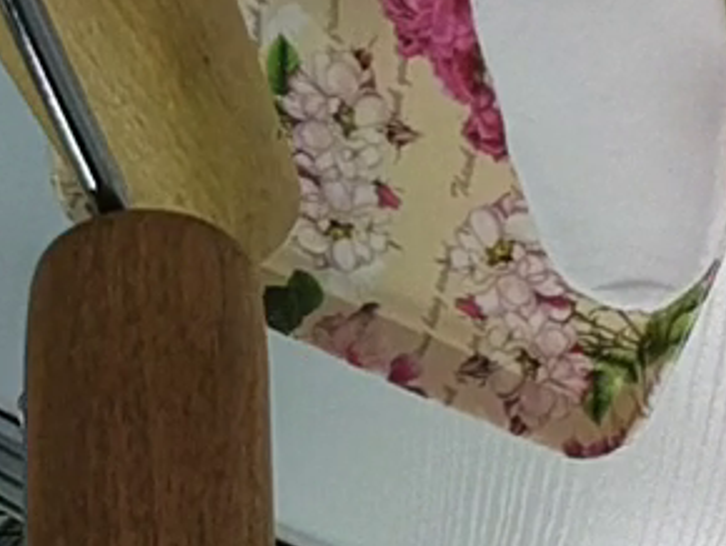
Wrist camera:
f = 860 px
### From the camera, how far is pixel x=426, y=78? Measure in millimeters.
Around 220 millimeters

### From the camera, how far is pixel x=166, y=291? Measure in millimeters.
Around 90 millimeters

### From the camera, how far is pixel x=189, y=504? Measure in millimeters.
Around 79 millimeters

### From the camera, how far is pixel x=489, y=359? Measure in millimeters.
Around 262 millimeters

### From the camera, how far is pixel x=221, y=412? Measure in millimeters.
Around 87 millimeters

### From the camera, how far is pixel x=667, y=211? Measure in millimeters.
Around 208 millimeters

